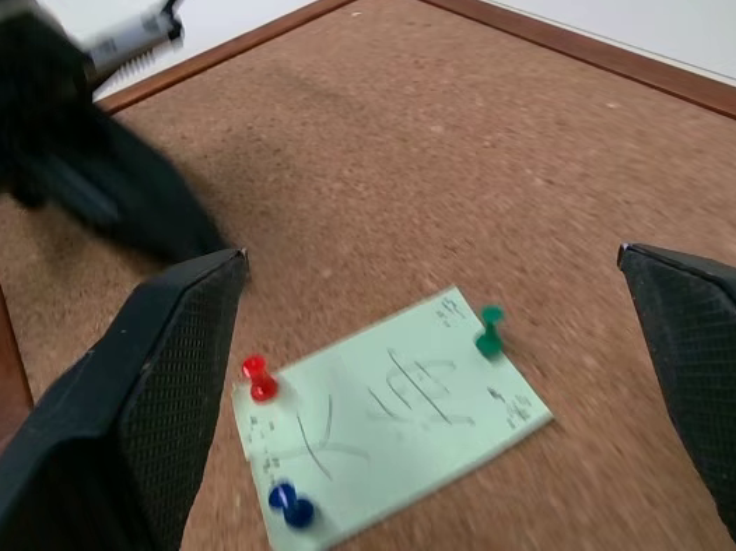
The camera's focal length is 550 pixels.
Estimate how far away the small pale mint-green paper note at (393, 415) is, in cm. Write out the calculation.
Real size ≈ 7.4 cm
Edges: (255, 480), (509, 362)
Apparent size = √((509 - 255)² + (480 - 362)²) = 280 px
Depth = focal length × real size / apparent size = 550 × 7.4 / 280 = 14.5 cm
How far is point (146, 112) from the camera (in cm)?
28.5
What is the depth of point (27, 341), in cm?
18.5
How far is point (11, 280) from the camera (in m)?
0.21
